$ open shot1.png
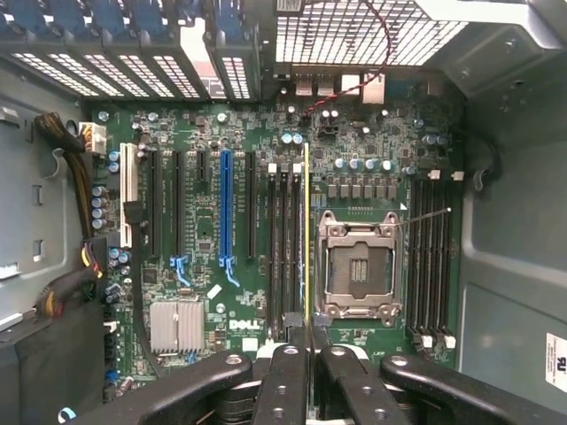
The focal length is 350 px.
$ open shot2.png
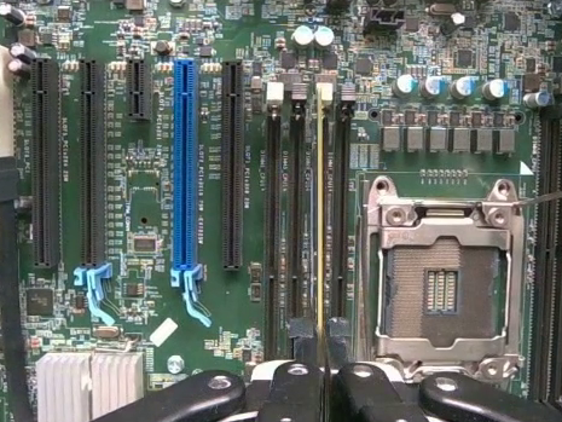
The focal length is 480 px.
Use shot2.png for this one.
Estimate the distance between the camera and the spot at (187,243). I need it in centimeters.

It's roughly 20.8 cm from the lens.

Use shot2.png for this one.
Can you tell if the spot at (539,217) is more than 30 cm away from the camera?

nope

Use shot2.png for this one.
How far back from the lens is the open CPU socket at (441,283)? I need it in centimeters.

Estimated at 22.0 cm.

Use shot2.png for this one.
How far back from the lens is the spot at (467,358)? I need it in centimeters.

Maybe 22.0 cm.

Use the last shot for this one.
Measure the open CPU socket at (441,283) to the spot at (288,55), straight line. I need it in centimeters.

Looks like 12.6 cm.

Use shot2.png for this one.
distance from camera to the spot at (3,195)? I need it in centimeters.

19.5 cm from the camera.

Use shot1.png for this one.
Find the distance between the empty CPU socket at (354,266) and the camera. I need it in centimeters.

Maybe 30.8 cm.

